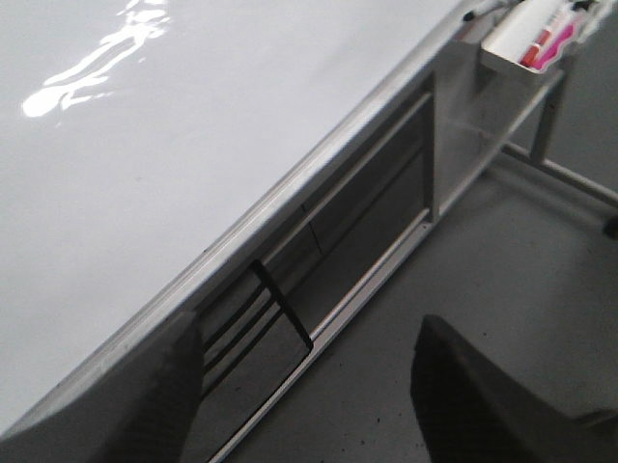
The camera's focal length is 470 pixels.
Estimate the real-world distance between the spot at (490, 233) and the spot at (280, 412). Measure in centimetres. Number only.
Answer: 68.2
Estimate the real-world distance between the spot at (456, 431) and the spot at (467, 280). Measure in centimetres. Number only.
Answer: 115.8
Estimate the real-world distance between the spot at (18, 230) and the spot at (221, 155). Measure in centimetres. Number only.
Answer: 14.2
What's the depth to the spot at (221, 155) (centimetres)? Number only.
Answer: 36.3
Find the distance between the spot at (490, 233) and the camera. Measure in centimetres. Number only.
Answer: 123.6
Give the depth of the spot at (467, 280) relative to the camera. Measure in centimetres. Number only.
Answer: 118.0
